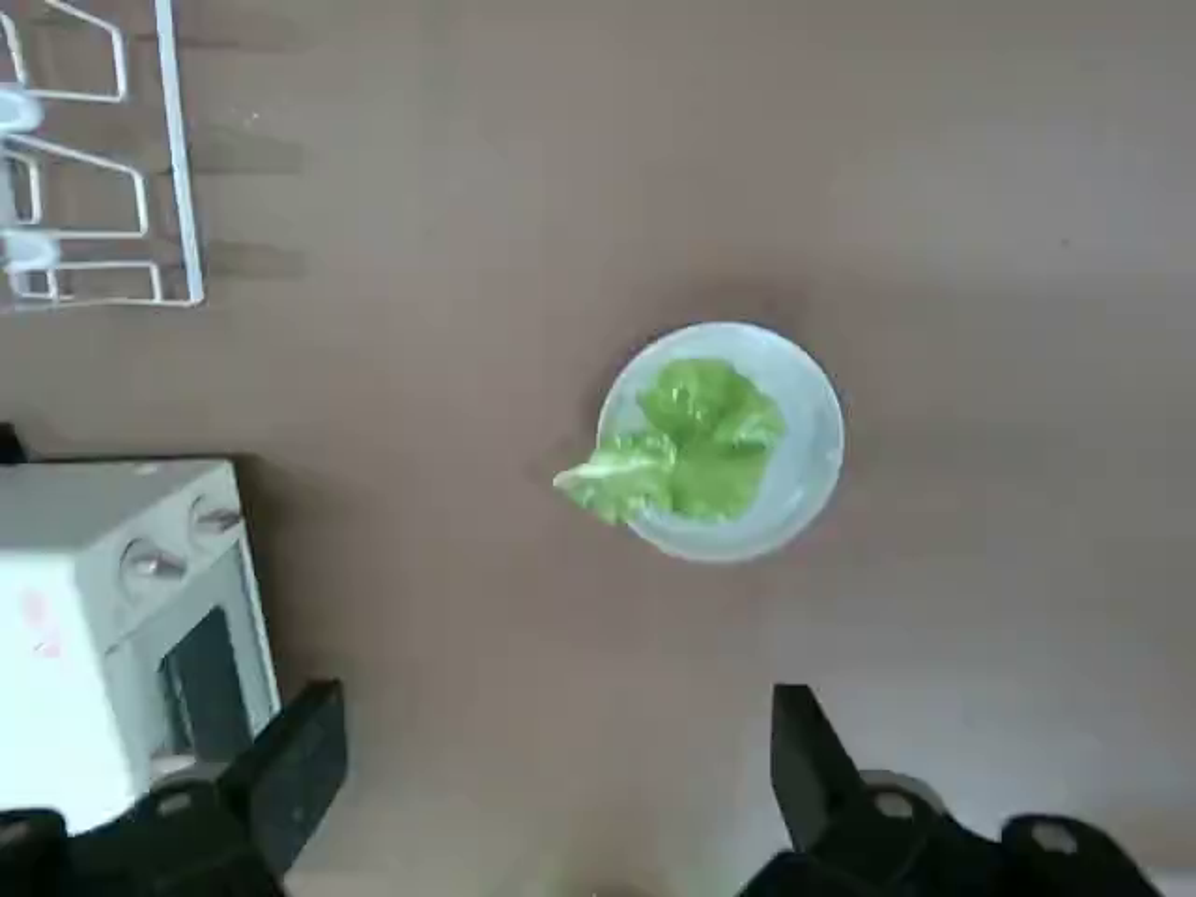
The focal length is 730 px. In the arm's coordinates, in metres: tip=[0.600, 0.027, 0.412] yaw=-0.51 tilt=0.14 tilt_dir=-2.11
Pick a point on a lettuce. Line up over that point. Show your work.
Lettuce: at (694, 445)
Spot straight below the gripper: (601, 382)
Gap right in the picture: about 0.070 m
Gap up in the picture: about -0.046 m
Picture right, in the arm's axes = (cos(yaw), sin(yaw)) = (cos(-0.51), sin(-0.51)) = (0.873, -0.488)
Picture up, in the arm's axes = (-sin(yaw), cos(yaw)) = (0.488, 0.873)
Move = gap right * picture right + gap up * picture up = 0.070 * (0.873, -0.488) + (-0.046) * (0.488, 0.873) = (0.039, -0.074) m
New position = tip + move = (0.600, 0.027) + (0.039, -0.074) = (0.639, -0.047) m
Length of the move = sqrt(0.039^2 + (-0.074)^2) = 0.084 m
Lined up before moving (within 0.02 m)? 0.084 >= 0.02, so no
